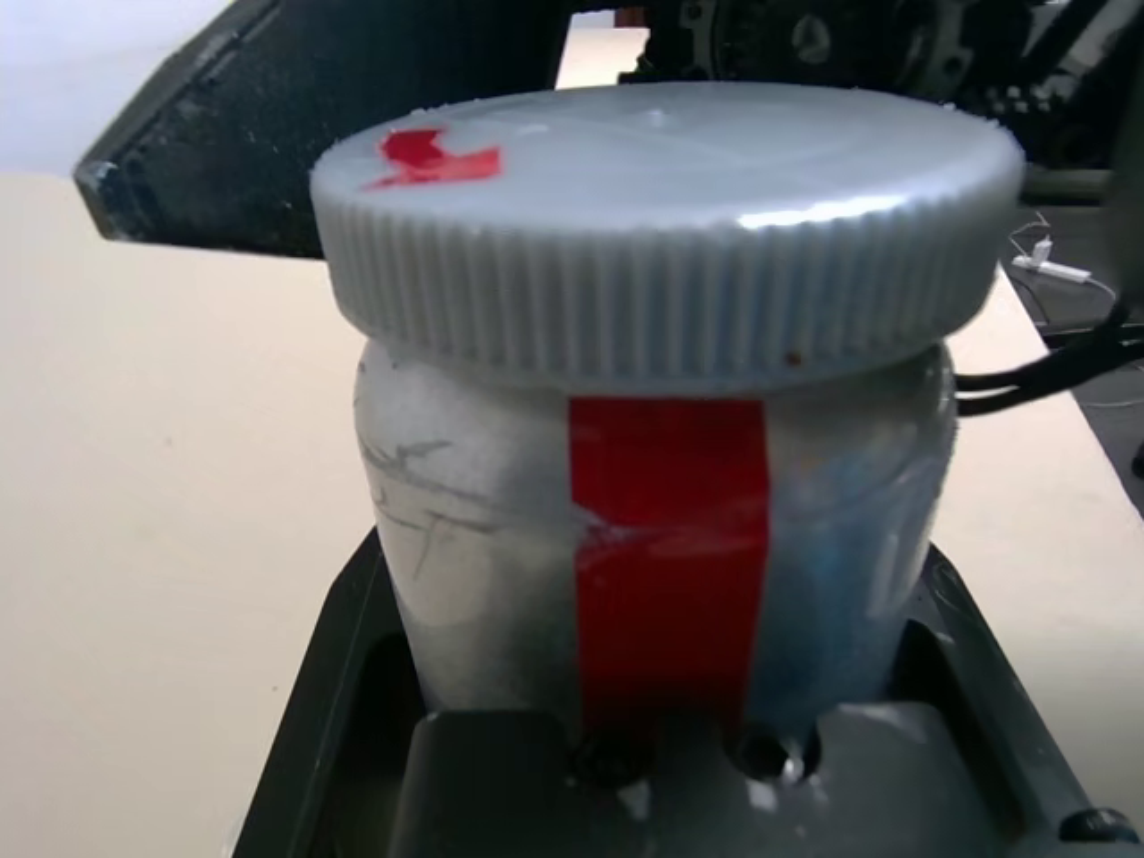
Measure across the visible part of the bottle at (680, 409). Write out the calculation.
True size ≈ 5.8 cm
Endpoints: (354, 409), (953, 409)
Size in the image = 953 - 354 = 599 px
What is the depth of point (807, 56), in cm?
10.3
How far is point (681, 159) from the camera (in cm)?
6.0
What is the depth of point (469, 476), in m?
0.06
